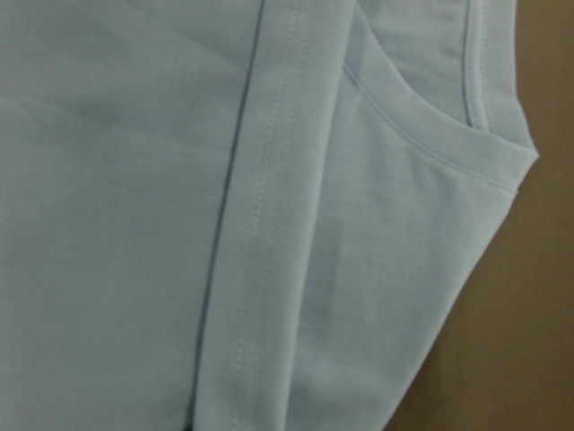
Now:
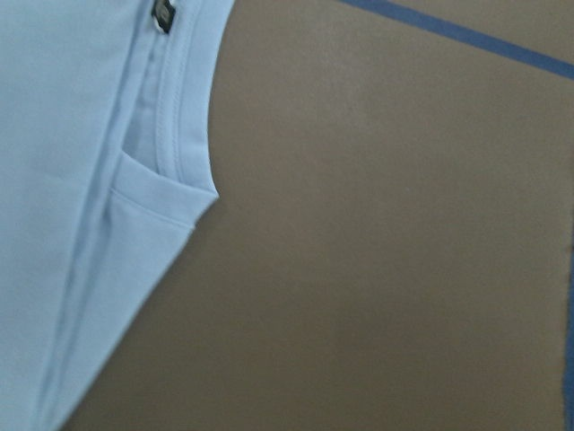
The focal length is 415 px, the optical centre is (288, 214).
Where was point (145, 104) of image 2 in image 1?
[452, 53]
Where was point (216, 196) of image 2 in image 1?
[537, 157]
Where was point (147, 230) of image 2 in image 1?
[472, 195]
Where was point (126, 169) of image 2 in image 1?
[442, 127]
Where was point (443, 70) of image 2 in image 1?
out of view
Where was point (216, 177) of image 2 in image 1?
[532, 133]
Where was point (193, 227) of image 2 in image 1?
[516, 191]
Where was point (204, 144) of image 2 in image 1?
[515, 99]
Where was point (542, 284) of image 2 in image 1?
out of view
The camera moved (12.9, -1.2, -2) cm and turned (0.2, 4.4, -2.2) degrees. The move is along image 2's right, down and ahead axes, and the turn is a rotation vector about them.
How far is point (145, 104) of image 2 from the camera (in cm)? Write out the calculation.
Match in image 1: (452, 53)
Lens distortion: small
Corrected for the turn = (452, 53) rotated by (-0.2, -4.4, 2.2) degrees = (422, 65)
Disparity in x = 422 − 145 = 277 px
Pixels from centre = 422 − 288 = 134 px
Depth = (focal length × move right − pixels from centre × move ahead) ÷ disparity = (415 × 12.9 − 134 × (-2)) ÷ 277 = (5353.5 − (-268)) ÷ 277 = 5621.5 ÷ 277 = 20.3 cm
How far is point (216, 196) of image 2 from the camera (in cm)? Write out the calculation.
Match in image 1: (537, 157)
Lens distortion: small
Corrected for the turn = (537, 157) rotated by (-0.2, -4.4, 2.2) degrees = (497, 169)
Disparity in x = 497 − 216 = 281 px
Pixels from centre = 497 − 288 = 209 px
Depth = (focal length × move right − pixels from centre × move ahead) ÷ disparity = (415 × 12.9 − 209 × (-2)) ÷ 281 = (5353.5 − (-418)) ÷ 281 = 5771.5 ÷ 281 = 20.5 cm
